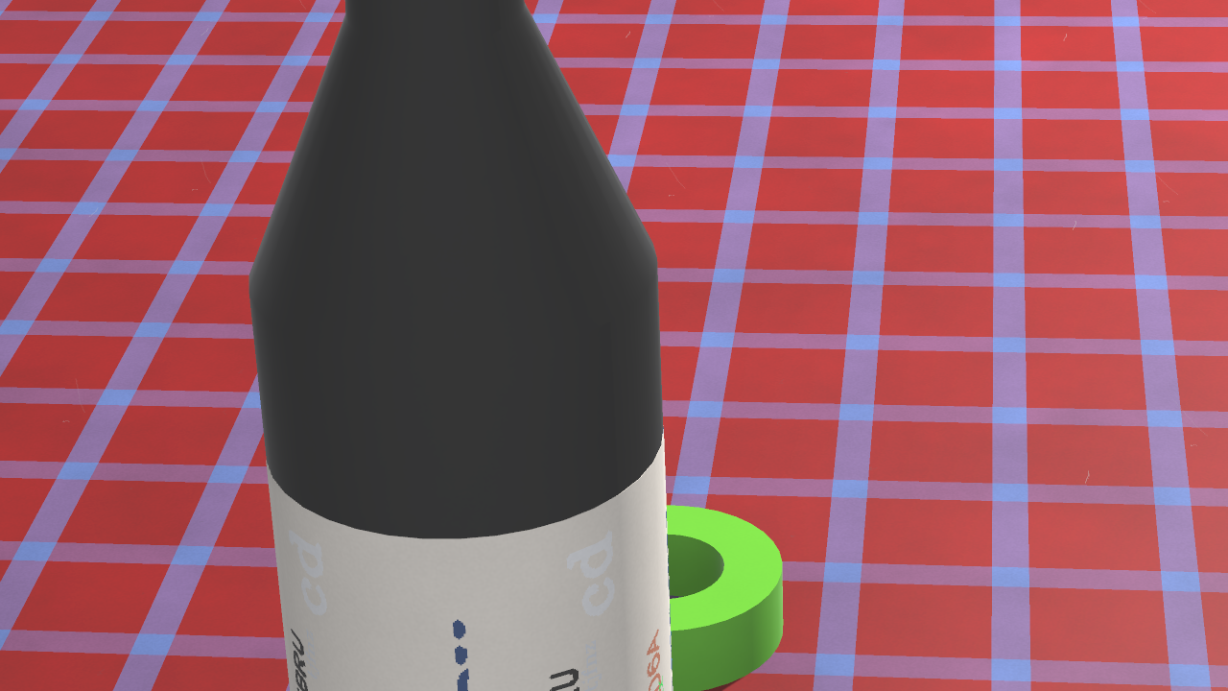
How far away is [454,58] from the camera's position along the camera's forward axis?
0.531 m

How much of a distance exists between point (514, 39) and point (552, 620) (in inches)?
4.24

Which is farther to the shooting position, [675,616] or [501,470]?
[675,616]

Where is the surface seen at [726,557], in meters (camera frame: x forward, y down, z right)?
(0.793, 0.055, 0.029)

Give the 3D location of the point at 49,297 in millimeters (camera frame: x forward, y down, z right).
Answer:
(987, -15, -182)

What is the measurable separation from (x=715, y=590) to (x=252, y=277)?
0.247 m

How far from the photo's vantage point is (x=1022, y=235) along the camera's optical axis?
100.1 centimetres

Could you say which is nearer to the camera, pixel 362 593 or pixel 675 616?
pixel 362 593

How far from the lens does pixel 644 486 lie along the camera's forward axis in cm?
57.1

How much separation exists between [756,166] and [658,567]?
48.6 centimetres

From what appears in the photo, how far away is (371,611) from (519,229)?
3.13 inches

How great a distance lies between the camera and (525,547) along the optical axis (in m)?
0.554

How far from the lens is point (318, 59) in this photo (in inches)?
45.67

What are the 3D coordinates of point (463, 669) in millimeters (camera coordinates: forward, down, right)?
(564, 60, -28)

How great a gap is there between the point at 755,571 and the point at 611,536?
225mm

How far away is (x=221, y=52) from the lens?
1.171 meters

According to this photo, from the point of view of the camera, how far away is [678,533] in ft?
2.640

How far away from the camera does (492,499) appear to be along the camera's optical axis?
54.8 centimetres

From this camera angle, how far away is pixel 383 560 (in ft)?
1.825

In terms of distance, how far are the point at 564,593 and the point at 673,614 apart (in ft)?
0.687

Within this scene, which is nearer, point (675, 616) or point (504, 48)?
point (504, 48)
